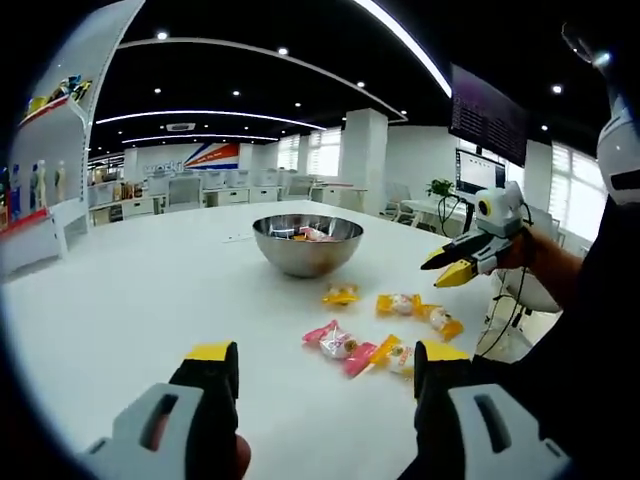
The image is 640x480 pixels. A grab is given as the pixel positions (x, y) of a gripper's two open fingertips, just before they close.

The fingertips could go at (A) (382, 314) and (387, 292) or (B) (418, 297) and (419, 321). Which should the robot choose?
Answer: B

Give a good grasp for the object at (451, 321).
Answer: [[410, 323], [422, 295]]

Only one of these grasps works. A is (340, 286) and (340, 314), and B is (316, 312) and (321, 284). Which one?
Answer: A

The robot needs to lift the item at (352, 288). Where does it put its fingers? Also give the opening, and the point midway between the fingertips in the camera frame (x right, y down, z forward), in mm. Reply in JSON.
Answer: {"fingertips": [[321, 294], [362, 299]], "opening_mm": 62, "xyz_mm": [24, 82, 316]}

